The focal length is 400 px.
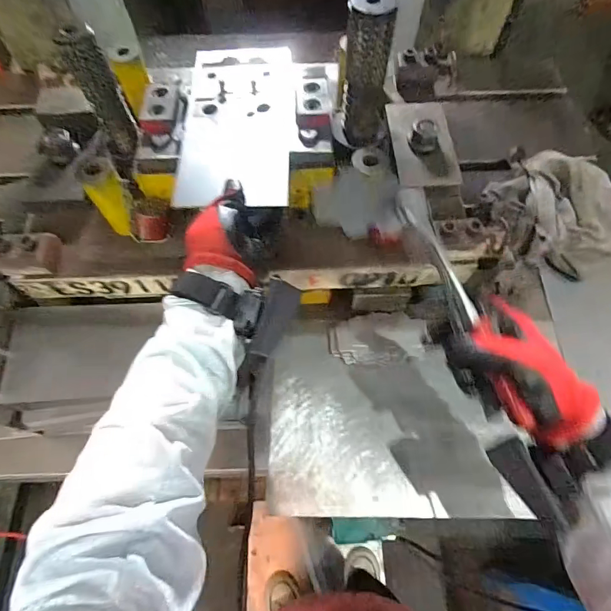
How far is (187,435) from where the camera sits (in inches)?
10.84

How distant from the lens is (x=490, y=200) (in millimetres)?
659

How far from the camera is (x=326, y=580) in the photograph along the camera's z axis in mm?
1134

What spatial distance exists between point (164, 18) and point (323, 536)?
7.003 ft

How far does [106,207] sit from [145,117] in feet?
0.379

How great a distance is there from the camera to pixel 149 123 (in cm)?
46.5

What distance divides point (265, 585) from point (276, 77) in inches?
49.23

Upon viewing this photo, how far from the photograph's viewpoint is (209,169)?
1.454ft

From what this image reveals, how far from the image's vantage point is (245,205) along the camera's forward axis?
0.409m

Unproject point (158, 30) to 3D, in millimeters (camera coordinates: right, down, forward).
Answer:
(-651, -1220, 1775)

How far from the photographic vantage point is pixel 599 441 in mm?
300

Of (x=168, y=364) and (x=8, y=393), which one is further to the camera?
(x=8, y=393)

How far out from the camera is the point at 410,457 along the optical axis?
514mm

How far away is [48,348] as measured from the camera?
52.3cm

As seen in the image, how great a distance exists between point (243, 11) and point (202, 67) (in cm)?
159.8

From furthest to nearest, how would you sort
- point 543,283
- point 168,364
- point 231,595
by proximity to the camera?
point 231,595
point 543,283
point 168,364

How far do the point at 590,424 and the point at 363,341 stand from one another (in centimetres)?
29.0

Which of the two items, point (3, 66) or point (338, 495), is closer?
point (338, 495)

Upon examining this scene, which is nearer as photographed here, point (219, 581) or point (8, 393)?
point (8, 393)

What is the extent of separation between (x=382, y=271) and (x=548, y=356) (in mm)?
218

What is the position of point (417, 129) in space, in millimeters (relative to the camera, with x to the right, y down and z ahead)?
(147, -231, 524)

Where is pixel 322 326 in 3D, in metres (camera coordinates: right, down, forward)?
(0.025, 0.030, 0.577)

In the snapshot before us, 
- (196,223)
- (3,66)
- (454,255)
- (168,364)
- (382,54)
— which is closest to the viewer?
(168,364)
